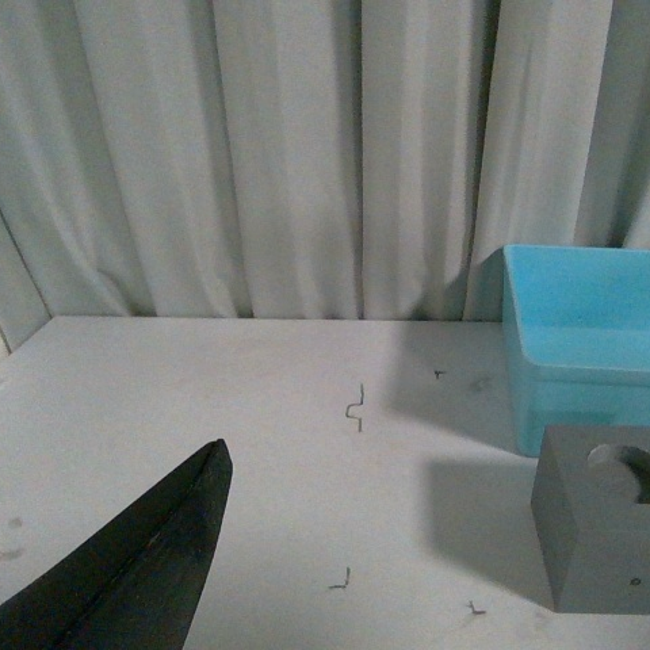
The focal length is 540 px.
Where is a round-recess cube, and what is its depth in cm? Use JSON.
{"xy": [612, 520], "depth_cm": 30.6}
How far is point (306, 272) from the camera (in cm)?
62.1
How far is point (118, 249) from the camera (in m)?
0.617
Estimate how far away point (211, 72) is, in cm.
50.9
